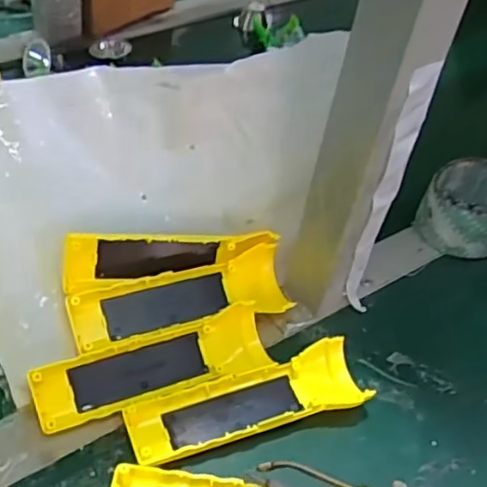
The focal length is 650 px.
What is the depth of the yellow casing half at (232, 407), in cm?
43.9
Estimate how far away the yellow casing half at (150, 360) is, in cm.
44.6
